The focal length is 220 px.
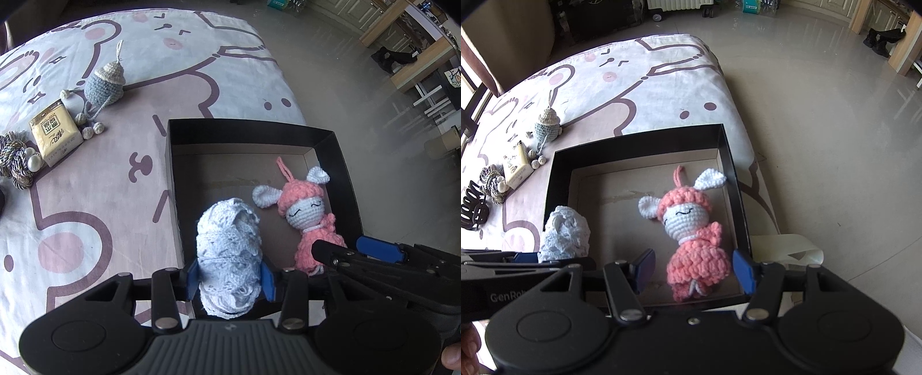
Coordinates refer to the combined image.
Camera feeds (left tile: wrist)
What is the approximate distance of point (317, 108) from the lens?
616mm

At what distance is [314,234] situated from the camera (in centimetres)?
22.0

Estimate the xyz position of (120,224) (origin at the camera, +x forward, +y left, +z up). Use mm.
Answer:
(205, 114, -14)

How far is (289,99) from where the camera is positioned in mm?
334

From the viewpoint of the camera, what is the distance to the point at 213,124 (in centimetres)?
19.2

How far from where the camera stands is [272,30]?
2.331 feet

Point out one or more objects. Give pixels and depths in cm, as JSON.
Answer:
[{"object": "blue crochet charm", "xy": [105, 85], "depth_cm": 19.2}, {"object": "black cardboard box", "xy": [254, 134], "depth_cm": 22.5}, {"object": "table", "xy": [95, 208], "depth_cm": 19.9}]

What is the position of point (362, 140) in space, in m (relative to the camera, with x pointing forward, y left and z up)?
(0.659, -0.493, 0.263)

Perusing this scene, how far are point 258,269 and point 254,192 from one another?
0.124 m

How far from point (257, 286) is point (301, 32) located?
1261mm

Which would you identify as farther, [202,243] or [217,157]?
[217,157]

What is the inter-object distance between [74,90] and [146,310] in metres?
0.309

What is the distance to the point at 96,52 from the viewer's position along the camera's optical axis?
0.797ft

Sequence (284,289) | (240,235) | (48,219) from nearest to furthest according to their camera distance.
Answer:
(284,289), (240,235), (48,219)

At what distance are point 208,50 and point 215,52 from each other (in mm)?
14

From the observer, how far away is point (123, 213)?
20.8cm

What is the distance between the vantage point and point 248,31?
36.3 cm

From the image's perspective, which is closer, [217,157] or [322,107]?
[217,157]
